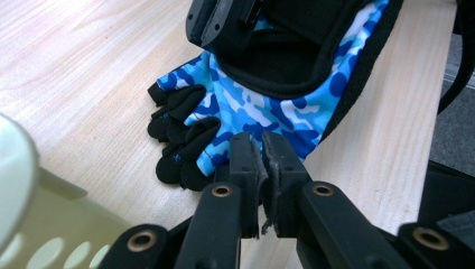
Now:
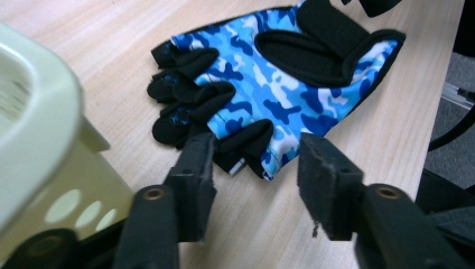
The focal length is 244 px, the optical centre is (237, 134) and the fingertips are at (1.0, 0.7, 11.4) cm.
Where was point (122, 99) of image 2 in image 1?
[117, 130]
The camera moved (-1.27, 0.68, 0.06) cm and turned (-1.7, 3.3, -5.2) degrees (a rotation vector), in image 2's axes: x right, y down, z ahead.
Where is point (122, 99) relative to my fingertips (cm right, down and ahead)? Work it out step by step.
Match in image 1: (117, 130)
Lens distortion: small
Corrected for the turn = (117, 130) rotated by (1.7, -3.3, 5.2) degrees = (100, 111)
Shift in x = 100 - 122 = -22 px
Pixels from centre = 100 - 237 = -137 px
Depth = (focal length * move right - pixels from centre * move ahead) / shift = (244 * (-1.27) - (-137) * 0.06) / (-22) = (-309.88 - (-8.22)) / (-22) = -301.66 / (-22) = 13.7 cm
Right of the camera = (x - centre x) * depth / focal length = (122 - 237) * 13.7 / 244 = -6.5 cm
Down from the camera = (y - centre y) * depth / focal length = (99 - 134) * 13.7 / 244 = -2.0 cm
From the fingertips = (right, down, depth) - fingertips = (-6.5, -2.0, 13.7) - (1.0, 0.7, 11.4) = (-7.5, -2.7, 2.3) cm
Is that point where the fingertips would close? no
